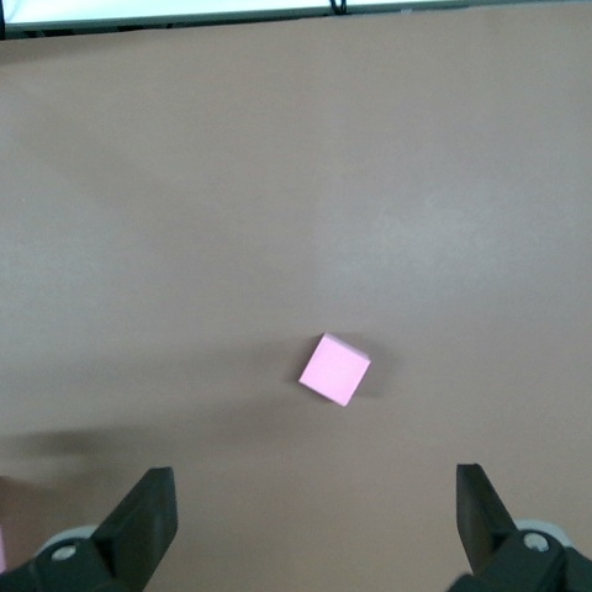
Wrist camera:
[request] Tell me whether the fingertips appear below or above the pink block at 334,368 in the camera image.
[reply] Below.
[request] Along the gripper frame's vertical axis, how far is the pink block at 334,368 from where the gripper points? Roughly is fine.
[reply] Down 7cm.
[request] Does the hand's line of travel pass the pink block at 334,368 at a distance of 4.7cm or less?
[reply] No.
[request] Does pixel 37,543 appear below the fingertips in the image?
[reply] Yes.
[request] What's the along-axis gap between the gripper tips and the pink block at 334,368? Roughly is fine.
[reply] 38cm.
